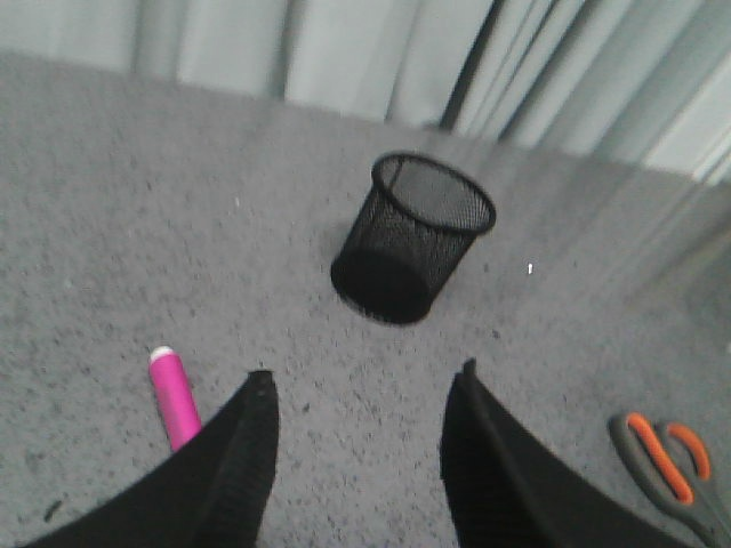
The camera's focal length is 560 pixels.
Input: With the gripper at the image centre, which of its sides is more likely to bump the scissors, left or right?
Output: right
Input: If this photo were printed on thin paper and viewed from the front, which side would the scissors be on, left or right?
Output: right
